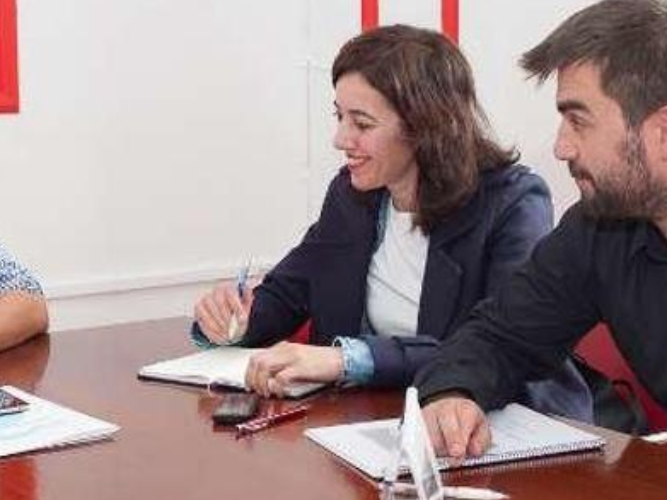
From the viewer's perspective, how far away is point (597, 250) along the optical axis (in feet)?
6.57

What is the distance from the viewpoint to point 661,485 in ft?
5.24

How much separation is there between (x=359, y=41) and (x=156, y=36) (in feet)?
4.35

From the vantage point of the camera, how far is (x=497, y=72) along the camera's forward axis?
3.60 meters

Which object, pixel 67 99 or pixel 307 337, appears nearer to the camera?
pixel 307 337

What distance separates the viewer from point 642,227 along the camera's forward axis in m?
1.96

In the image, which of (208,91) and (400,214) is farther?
(208,91)

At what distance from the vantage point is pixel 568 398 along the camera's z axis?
88.9 inches

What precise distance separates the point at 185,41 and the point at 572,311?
6.64 ft

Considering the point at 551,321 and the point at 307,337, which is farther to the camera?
the point at 307,337

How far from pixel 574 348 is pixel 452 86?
51 centimetres

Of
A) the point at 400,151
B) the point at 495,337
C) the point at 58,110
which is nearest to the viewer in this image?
the point at 495,337

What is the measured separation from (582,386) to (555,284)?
30cm

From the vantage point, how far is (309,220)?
13.6 ft

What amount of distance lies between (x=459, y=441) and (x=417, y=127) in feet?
2.78

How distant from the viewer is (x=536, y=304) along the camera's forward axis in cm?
205

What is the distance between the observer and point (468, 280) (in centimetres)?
235

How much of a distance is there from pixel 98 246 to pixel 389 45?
57.8 inches

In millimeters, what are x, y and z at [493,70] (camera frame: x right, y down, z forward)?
(394, -441, 3606)

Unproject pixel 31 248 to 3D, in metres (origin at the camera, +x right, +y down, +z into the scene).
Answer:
(-0.76, 0.00, 3.65)

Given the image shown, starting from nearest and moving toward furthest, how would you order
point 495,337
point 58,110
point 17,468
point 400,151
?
point 17,468 → point 495,337 → point 400,151 → point 58,110

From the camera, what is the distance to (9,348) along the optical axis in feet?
8.01

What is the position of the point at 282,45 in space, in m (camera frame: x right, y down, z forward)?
(-0.14, -0.56, 4.00)
